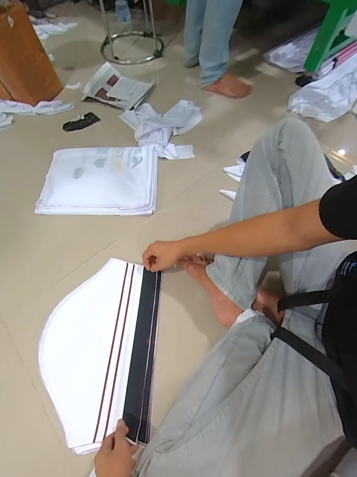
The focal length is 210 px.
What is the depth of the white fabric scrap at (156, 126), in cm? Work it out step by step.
Edges: (120, 117), (201, 117)
Physical size: about 33.0 cm
Size in the image = 201 - 120 = 81 px
Distance = focal length * physical size / size in the image = 210 * 33.0 / 81 = 85.6 cm
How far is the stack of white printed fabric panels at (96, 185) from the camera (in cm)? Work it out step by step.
Edges: (44, 183), (157, 182)
Physical size: about 39.5 cm
Size in the image = sqrt((157 - 44)^2 + (183 - 182)^2) = 113 px
Distance = focal length * physical size / size in the image = 210 * 39.5 / 113 = 73.4 cm
